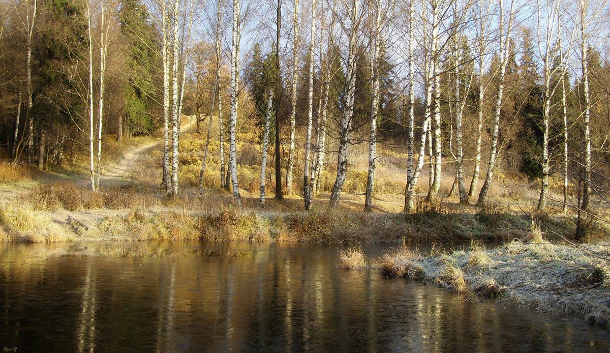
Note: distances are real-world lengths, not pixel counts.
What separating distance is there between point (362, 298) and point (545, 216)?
16.9 meters

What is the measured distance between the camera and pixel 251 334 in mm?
7266

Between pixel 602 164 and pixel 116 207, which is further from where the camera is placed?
pixel 116 207

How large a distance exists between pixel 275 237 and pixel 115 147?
3121 centimetres

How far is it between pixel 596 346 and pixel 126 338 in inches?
295

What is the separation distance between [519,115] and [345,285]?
32733 millimetres

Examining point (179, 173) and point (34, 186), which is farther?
point (179, 173)

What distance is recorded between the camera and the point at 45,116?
103 feet

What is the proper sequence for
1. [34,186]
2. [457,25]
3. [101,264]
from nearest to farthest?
[101,264], [457,25], [34,186]

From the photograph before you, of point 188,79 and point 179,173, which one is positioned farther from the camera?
point 188,79

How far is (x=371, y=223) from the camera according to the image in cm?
2153

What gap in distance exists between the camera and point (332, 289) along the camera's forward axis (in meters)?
10.9

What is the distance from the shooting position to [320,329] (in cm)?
764

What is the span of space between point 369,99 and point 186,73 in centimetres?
1494

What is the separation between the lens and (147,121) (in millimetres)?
53125

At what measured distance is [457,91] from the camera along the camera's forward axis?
29.5 m

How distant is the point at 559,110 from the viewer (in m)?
28.8

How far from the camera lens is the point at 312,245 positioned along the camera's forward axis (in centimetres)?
1950

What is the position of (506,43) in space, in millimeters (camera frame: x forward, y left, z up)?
(26969, -12369, 8158)

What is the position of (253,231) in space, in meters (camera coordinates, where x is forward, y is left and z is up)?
(20.39, 2.39, -2.56)

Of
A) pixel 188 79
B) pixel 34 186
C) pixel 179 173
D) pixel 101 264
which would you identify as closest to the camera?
pixel 101 264

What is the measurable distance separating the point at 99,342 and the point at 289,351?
286 centimetres

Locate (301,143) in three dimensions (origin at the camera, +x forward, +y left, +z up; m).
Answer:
(41.16, 0.36, 3.12)
